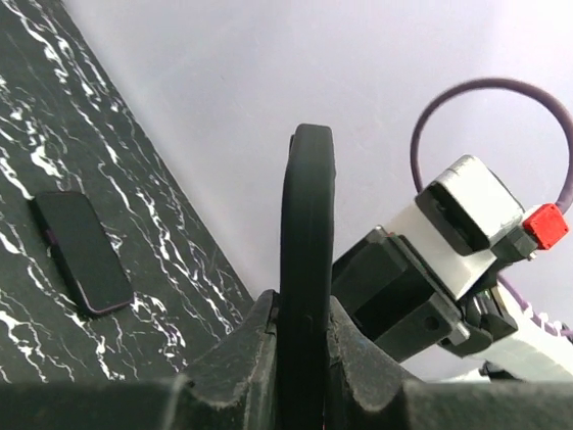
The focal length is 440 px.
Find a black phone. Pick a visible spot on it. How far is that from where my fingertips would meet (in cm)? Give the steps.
Where the fingertips would meet: pixel (301, 302), depth ≈ 14.9 cm
Black phone: pixel (68, 222), depth ≈ 49.6 cm
Forward = object depth − fingertip depth = 49.6 − 14.9 = 34.7 cm
Right of the fingertips ≈ -26.9 cm
Down from the fingertips ≈ -4.9 cm
Total distance = √(forward² + right² + down²) = √(34.7² + (-26.9)² + (-4.9)²) = 44.2 cm
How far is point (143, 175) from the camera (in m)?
0.68
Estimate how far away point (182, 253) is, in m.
0.68
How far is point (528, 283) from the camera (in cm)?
73.7
